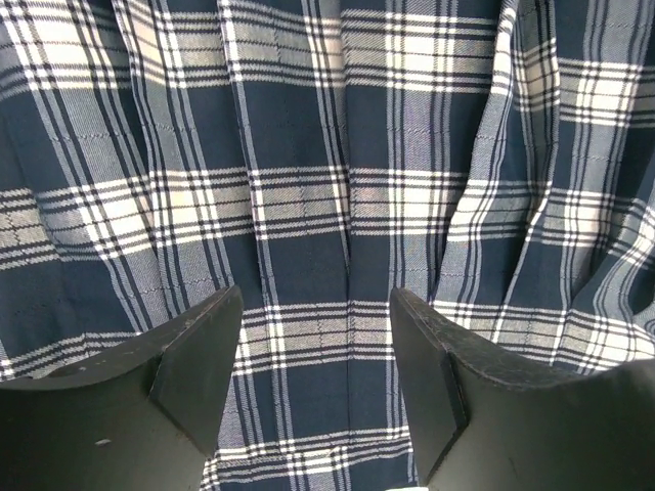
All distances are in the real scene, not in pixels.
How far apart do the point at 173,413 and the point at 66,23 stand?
208 mm

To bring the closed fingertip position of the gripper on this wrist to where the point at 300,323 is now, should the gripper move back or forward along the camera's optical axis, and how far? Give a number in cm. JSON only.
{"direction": "forward", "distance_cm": 9.1}

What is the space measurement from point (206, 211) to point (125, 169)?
47 millimetres

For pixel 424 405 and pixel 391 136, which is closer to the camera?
pixel 424 405

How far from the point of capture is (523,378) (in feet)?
0.211

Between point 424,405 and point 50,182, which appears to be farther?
point 50,182

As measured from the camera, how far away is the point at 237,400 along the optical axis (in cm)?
24.2

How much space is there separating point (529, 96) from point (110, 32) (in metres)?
0.249

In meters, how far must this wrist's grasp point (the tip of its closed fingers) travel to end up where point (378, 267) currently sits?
0.100

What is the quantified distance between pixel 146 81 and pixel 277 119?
70mm

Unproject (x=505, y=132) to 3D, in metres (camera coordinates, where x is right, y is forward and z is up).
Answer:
(0.108, 0.246, 0.073)

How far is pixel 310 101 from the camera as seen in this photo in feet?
0.732

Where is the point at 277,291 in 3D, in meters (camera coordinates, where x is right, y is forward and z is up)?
(-0.031, 0.234, -0.023)

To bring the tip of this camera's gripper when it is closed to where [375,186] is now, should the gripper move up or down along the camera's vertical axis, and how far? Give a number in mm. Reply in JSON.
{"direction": "up", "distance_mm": 54}

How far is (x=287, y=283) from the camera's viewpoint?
234 millimetres

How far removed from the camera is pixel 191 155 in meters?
0.218

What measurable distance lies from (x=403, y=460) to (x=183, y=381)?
0.755ft

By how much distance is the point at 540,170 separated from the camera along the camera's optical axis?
0.260 meters

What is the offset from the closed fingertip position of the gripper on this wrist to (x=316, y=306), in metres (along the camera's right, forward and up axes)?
(-0.002, 0.091, -0.017)

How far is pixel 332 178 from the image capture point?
0.234 metres

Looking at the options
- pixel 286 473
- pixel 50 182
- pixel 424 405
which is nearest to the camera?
pixel 424 405

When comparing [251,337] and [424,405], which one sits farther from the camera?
[251,337]

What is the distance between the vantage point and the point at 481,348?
8.8 centimetres

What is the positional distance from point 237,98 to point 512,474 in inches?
8.12

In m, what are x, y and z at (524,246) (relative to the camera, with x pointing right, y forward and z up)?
(0.128, 0.262, 0.003)

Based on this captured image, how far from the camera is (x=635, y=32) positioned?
25.3 centimetres

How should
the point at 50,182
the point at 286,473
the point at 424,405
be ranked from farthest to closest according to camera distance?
the point at 286,473, the point at 50,182, the point at 424,405
